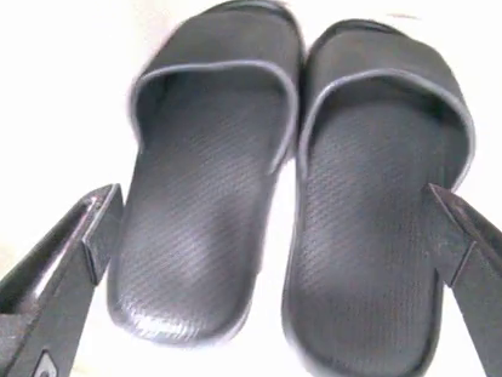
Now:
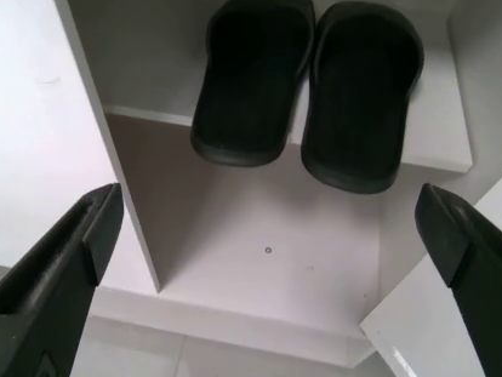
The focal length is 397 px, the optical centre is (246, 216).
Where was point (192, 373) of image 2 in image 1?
out of view
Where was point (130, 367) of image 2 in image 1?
out of view
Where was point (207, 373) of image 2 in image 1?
out of view
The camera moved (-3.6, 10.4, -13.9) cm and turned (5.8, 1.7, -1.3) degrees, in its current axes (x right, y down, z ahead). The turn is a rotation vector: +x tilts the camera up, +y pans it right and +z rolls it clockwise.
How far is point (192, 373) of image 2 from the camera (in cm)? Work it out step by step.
Match in image 1: out of view, so can't triangulate
Depth by eye ~ 59.2 cm
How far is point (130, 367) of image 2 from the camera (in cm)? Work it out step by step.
Match in image 1: out of view, so can't triangulate
Depth by eye ~ 59.9 cm
